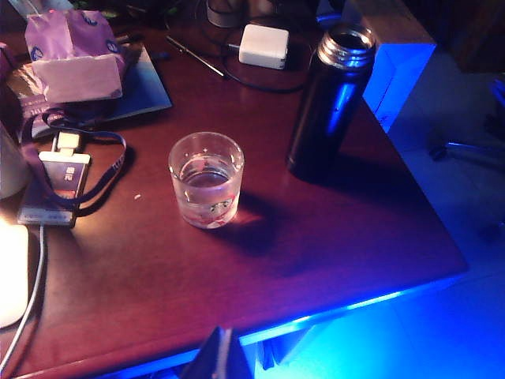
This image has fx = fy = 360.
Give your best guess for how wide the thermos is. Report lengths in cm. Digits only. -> 6.0
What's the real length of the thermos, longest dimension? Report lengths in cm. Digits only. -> 20.0
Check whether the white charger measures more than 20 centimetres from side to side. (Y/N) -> N.
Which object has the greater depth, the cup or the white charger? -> white charger
